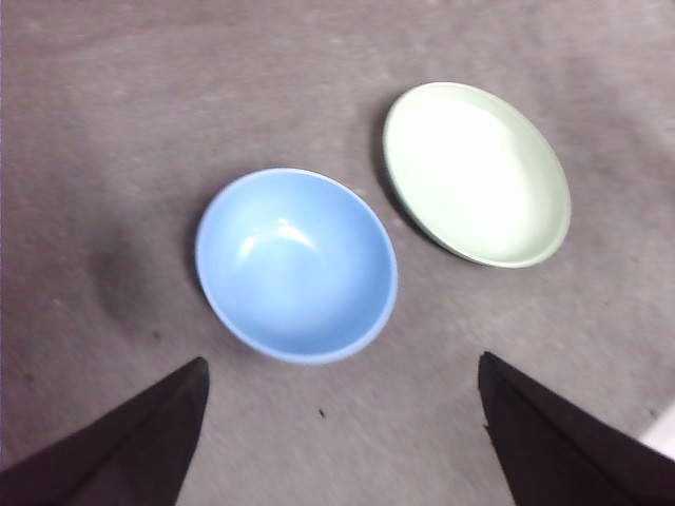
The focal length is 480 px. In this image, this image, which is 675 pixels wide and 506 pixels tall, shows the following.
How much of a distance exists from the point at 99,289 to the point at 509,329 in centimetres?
32.8

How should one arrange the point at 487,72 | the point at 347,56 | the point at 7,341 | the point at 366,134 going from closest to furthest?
the point at 7,341 < the point at 366,134 < the point at 347,56 < the point at 487,72

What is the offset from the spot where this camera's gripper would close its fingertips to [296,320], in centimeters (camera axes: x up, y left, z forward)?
(-1.9, 3.6, 22.2)

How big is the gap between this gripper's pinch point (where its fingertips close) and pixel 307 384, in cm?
23.2

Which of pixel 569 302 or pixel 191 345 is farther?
pixel 569 302

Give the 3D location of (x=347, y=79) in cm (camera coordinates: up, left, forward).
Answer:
(17.1, -0.2, 47.2)

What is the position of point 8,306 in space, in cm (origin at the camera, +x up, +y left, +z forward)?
(-3.2, 20.6, 29.5)

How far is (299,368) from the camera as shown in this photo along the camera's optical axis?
347 mm

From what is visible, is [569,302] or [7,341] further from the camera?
[569,302]

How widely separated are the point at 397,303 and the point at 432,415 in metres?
0.09

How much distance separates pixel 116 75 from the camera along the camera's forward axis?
0.38m

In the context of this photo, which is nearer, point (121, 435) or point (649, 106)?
point (121, 435)

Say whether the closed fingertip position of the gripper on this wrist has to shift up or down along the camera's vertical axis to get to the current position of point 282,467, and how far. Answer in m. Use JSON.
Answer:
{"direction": "down", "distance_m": 0.111}

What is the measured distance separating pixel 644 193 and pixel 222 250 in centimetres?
50.8

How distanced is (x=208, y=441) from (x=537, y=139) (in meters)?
0.42

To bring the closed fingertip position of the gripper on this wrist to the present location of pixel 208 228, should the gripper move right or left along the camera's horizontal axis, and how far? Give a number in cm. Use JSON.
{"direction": "left", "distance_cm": 9.0}

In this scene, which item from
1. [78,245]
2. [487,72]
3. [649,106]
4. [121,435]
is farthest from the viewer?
[649,106]

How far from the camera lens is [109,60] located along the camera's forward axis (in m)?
0.39

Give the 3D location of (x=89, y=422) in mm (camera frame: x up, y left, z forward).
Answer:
(-101, 153, 287)

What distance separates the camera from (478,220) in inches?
17.93

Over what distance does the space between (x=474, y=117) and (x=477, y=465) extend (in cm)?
33.5

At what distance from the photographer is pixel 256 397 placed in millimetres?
327

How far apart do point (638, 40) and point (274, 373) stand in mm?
740

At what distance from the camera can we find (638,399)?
1.463 feet

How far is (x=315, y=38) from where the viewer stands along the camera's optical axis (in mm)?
478

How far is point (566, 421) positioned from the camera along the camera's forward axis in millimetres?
87

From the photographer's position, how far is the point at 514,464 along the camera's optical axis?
0.332ft
